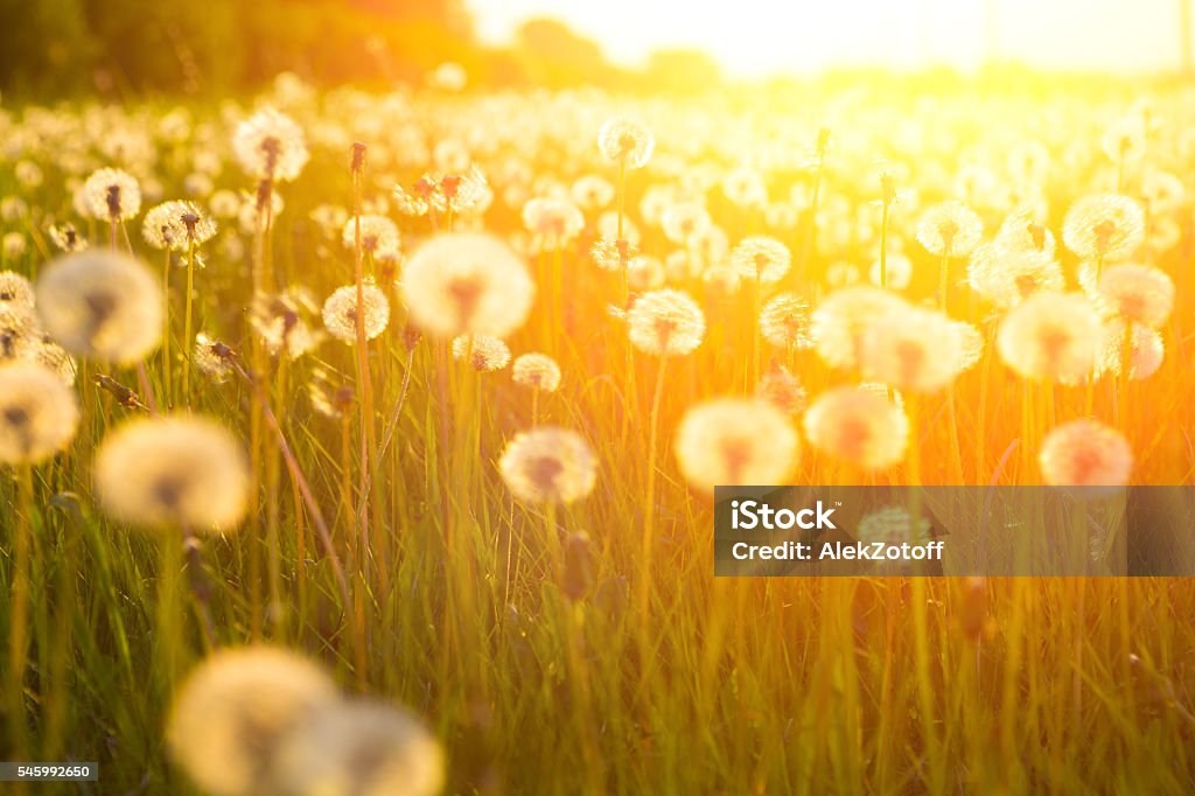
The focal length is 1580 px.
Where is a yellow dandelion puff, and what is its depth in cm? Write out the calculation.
Position in the image: (173, 475)
Edge pixels: (96, 463), (247, 486)
Size in pixels = sqrt((247 - 96)^2 + (486 - 463)^2) = 153 px
Actual size ≈ 4.5 cm
Depth = focal length * actual size / size in pixels = 1580 * 4.5 / 153 = 46.5 cm
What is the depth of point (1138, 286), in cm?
63.2
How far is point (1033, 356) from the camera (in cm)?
55.4
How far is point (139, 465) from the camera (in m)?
0.464
